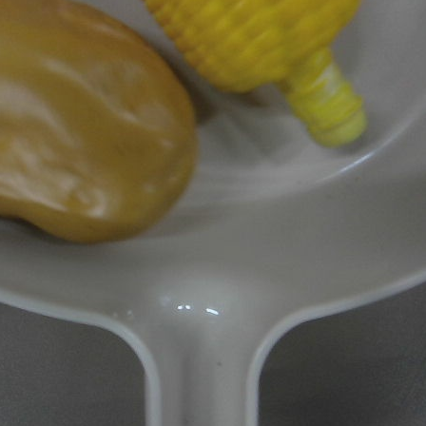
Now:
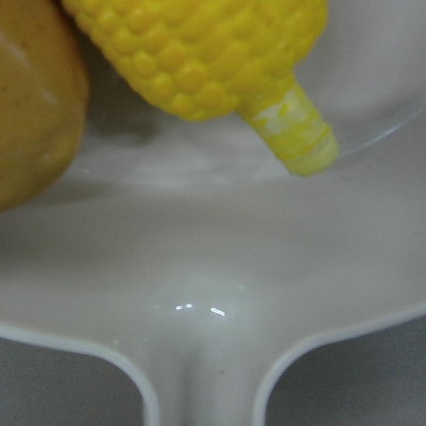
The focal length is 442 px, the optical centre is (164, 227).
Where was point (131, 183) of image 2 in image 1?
[242, 204]
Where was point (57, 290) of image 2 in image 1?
[187, 290]
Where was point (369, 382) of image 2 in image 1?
out of view
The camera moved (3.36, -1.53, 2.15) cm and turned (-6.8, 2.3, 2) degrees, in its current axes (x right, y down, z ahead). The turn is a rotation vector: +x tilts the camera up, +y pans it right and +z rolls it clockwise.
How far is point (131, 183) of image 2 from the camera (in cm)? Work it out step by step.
Match in image 1: (242, 204)
Lens distortion: small
Corrected for the turn = (242, 204) rotated by (6.8, -2.3, -2) degrees = (223, 149)
Disparity in x = 223 − 131 = 92 px
Pixels from centre = 223 − 164 = 59 px
Depth = (focal length × move right − pixels from centre × move ahead) ÷ disparity = (442 × 3.36 − 59 × 2.15) ÷ 92 = (1485.12 − 126.85) ÷ 92 = 1358.27 ÷ 92 = 14.8 cm
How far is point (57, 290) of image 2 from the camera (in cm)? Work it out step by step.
Match in image 1: (187, 290)
Lens distortion: small
Corrected for the turn = (187, 290) rotated by (6.8, -2.3, -2) degrees = (170, 237)
Disparity in x = 170 − 57 = 113 px
Pixels from centre = 170 − 164 = 6 px
Depth = (focal length × move right − pixels from centre × move ahead) ÷ disparity = (442 × 3.36 − 6 × 2.15) ÷ 113 = (1485.12 − 12.9) ÷ 113 = 1472.22 ÷ 113 = 13.0 cm
